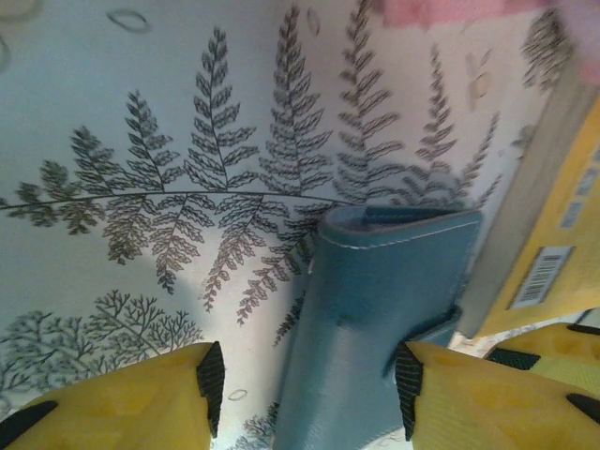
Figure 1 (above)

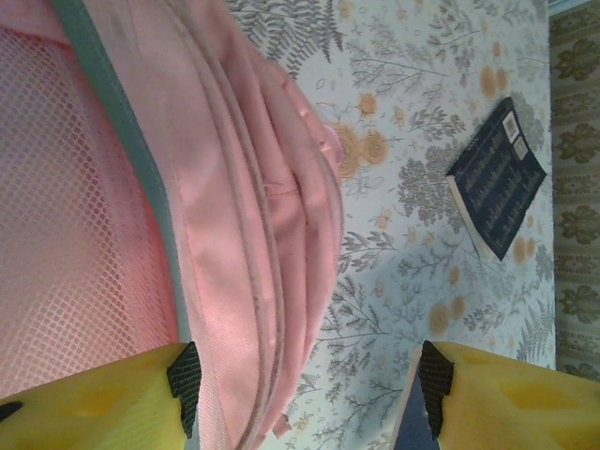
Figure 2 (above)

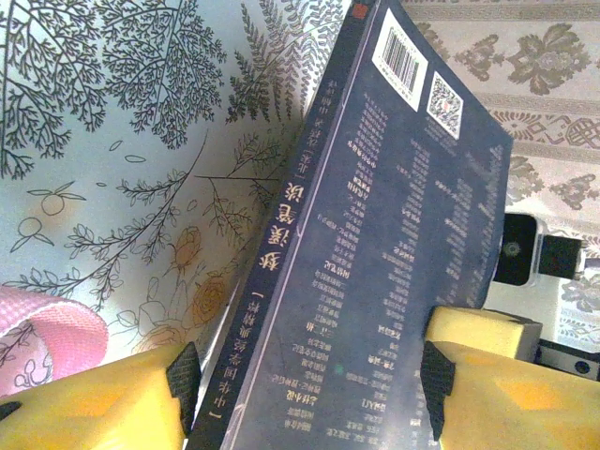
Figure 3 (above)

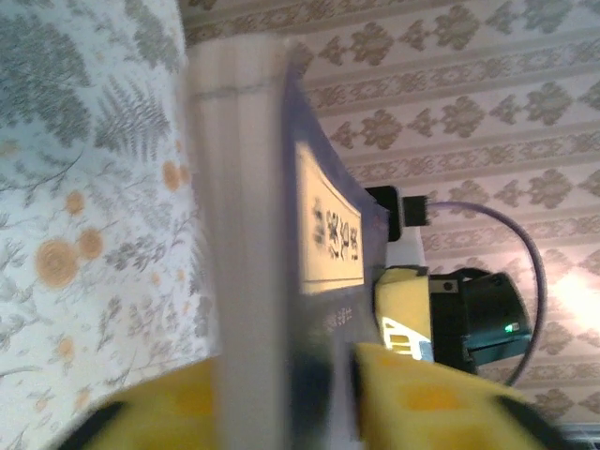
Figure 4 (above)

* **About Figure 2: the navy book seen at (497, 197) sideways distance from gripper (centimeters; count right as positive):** 23.9
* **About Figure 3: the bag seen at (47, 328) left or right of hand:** left
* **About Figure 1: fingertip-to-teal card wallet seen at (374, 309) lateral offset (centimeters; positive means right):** 1.8
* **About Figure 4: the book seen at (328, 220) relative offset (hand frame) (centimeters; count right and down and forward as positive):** [0.5, -2.7, 2.7]
